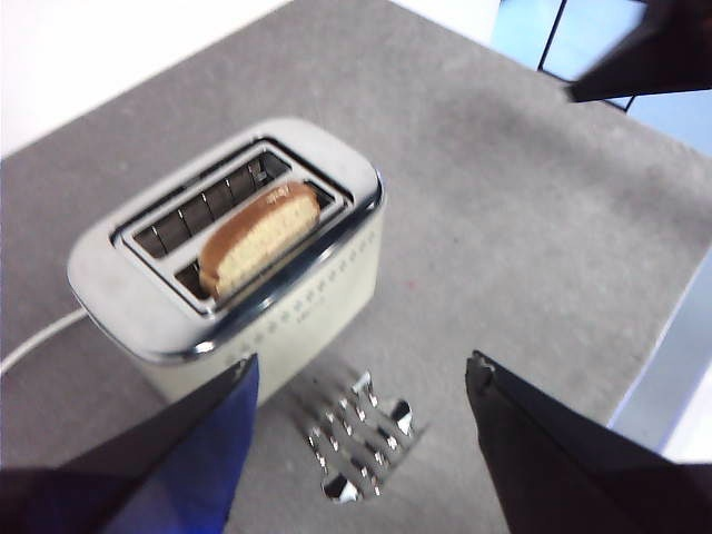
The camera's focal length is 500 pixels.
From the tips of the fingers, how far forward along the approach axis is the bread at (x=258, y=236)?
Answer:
23.0 cm
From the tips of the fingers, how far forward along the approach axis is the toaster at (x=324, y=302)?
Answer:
29.2 cm
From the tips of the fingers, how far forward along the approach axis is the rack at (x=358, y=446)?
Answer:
28.5 cm
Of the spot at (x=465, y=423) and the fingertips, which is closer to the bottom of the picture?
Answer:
the spot at (x=465, y=423)
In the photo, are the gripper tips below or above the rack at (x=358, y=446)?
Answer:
above
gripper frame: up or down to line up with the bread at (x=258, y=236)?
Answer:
down
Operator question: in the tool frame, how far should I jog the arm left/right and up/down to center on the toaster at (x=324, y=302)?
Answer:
left by 3.5 cm and down by 11.3 cm
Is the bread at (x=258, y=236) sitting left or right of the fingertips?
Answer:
left
